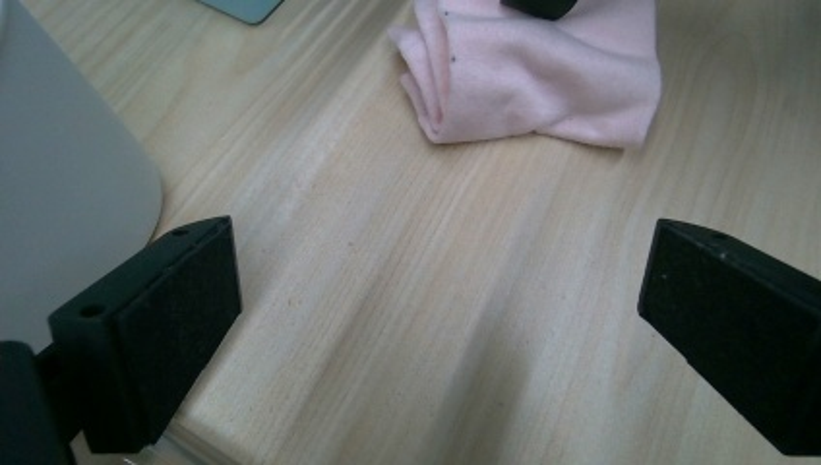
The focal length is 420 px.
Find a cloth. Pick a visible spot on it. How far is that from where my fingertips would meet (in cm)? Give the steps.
Where the fingertips would meet: pixel (447, 240), depth ≈ 11.2 cm
Cloth: pixel (543, 78), depth ≈ 15.3 cm
Ahead = object depth - fingertip depth = 15.3 - 11.2 = 4.1 cm
Right of the fingertips ≈ 3.9 cm
Down from the fingertips ≈ -5.8 cm
Distance = √(ahead² + right² + down²) = √(4.1² + 3.9² + (-5.8)²) = 8.1 cm
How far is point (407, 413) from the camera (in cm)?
12.7
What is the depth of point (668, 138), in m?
0.169
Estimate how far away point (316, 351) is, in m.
0.133
